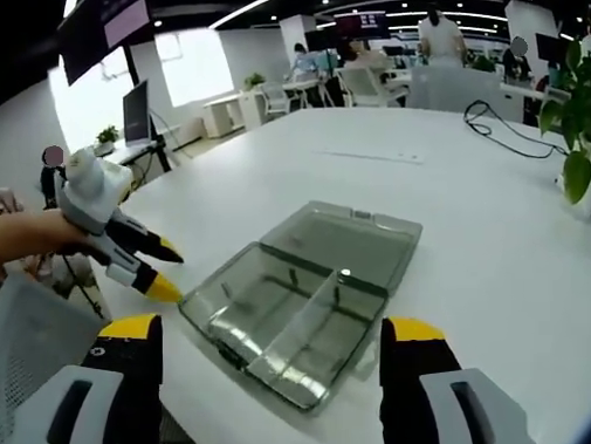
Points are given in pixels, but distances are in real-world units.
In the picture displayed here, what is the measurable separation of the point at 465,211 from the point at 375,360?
282 millimetres

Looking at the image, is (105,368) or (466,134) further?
(466,134)

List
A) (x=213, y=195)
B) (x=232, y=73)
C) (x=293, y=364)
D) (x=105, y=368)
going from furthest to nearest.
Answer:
(x=232, y=73)
(x=213, y=195)
(x=293, y=364)
(x=105, y=368)

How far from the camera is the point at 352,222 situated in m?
0.308

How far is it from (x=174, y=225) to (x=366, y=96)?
2.047m

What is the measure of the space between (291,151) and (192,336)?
0.543m

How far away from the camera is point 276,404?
160mm

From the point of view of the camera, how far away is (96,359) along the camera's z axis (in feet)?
0.256

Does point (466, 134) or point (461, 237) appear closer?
point (461, 237)

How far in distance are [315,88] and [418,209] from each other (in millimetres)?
4102

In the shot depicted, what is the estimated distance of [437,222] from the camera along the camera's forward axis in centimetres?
30.8

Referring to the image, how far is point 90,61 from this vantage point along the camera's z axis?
0.558 metres

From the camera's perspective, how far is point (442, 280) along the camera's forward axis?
0.229 meters

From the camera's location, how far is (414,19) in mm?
4038

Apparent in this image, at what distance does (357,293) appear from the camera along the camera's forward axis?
0.211m

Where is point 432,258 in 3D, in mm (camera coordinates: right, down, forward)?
(162, 44, 259)

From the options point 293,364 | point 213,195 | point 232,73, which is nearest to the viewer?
point 293,364

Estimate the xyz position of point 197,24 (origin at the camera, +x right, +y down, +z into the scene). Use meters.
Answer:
(-2.093, -4.429, 3.892)

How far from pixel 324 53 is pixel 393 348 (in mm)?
4121

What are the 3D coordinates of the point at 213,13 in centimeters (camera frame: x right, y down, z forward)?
(-175.1, -476.5, 392.9)

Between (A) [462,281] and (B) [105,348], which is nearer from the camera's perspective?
(B) [105,348]

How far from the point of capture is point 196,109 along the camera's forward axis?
458.6 centimetres

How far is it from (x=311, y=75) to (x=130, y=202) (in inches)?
158.51
